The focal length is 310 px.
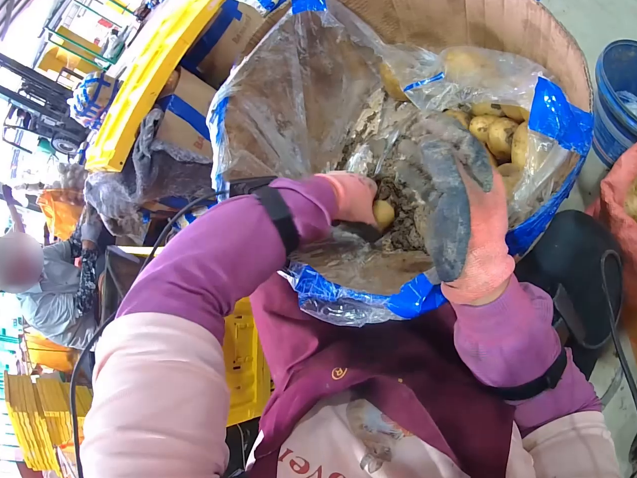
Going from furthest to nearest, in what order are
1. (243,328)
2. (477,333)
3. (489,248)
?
(243,328)
(477,333)
(489,248)

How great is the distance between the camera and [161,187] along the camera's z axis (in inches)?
25.61

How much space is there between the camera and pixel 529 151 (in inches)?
8.22

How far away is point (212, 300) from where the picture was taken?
0.269 m

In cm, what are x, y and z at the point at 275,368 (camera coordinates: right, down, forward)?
(-7.2, 20.7, 46.2)

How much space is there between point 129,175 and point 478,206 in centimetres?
66.4

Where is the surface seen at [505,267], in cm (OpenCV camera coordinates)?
(13.4, 2.2, 19.3)

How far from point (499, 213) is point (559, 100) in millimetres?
119

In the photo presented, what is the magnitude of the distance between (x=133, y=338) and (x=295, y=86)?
0.402m

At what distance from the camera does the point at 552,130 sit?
188 millimetres

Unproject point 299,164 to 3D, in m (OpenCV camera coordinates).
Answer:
(-0.032, -0.125, 0.507)

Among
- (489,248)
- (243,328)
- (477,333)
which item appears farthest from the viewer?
(243,328)

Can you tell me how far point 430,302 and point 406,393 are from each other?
8.5cm

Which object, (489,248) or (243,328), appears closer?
(489,248)

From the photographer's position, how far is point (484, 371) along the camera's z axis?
226mm

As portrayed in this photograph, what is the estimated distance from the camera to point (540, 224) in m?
0.230

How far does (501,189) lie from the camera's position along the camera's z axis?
0.200 m

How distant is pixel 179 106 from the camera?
23.96 inches

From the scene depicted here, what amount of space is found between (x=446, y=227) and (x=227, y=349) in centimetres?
58.4

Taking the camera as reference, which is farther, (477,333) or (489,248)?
(477,333)

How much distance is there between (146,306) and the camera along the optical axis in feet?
0.715

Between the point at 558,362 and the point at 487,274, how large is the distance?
13.1 centimetres
